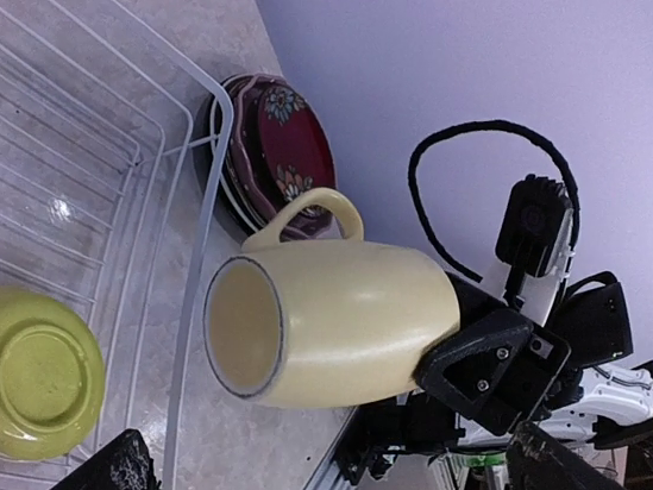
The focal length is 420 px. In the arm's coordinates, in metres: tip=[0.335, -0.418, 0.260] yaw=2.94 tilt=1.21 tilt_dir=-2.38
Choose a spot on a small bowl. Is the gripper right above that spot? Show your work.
Small bowl: at (20, 357)
Spot straight below the gripper: (57, 418)
Error right in the image: about -0.025 m
Error up in the image: about 0.029 m
Image right, in the arm's axes = (cos(yaw), sin(yaw)) = (cos(2.94), sin(2.94)) = (-0.980, 0.200)
Image up, in the arm's axes = (-sin(yaw), cos(yaw)) = (-0.200, -0.980)
Move = error right * image right + error up * image up = -0.025 * (-0.980, 0.200) + 0.029 * (-0.200, -0.980) = (0.019, -0.033) m
Target = tip + move = (0.335, -0.418) + (0.019, -0.033) = (0.354, -0.451) m
Length of the move = sqrt(0.019^2 + (-0.033)^2) = 0.038 m
Lined up (within 0.02 m)? 0.038 >= 0.02, so no
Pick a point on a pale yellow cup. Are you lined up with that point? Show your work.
Pale yellow cup: at (322, 322)
Spot straight below the gripper: (57, 418)
Error right in the image: about 0.034 m
Error up in the image: about 0.044 m
Image right, in the arm's axes = (cos(yaw), sin(yaw)) = (cos(2.94), sin(2.94)) = (-0.980, 0.200)
Image up, in the arm's axes = (-sin(yaw), cos(yaw)) = (-0.200, -0.980)
Move = error right * image right + error up * image up = 0.034 * (-0.980, 0.200) + 0.044 * (-0.200, -0.980) = (-0.042, -0.036) m
Target = tip + move = (0.335, -0.418) + (-0.042, -0.036) = (0.293, -0.454) m
Length of the move = sqrt((-0.042)^2 + (-0.036)^2) = 0.055 m
Lined up (within 0.02 m)? 0.055 >= 0.02, so no
